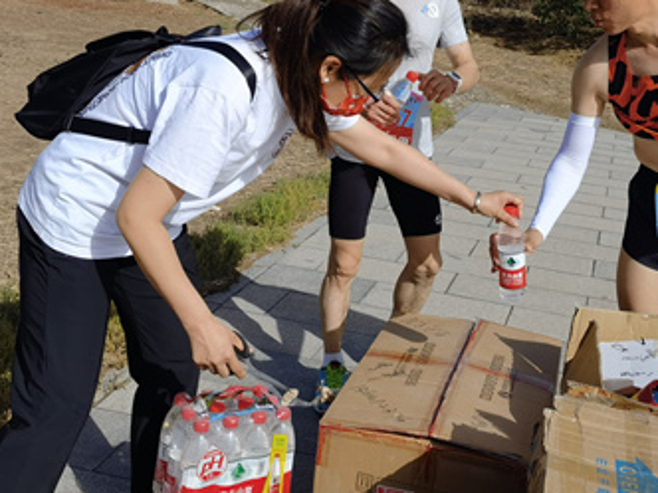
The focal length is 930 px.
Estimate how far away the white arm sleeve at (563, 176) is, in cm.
197.0
